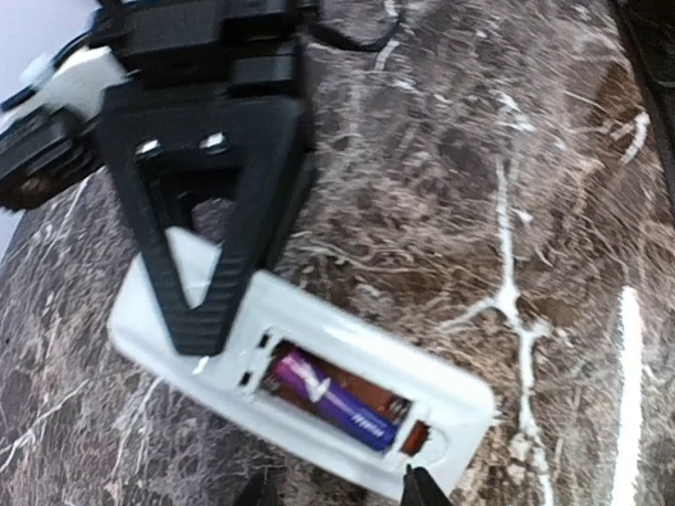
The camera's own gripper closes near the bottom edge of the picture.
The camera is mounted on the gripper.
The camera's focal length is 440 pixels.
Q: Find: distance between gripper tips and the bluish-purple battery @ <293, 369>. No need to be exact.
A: 2 in
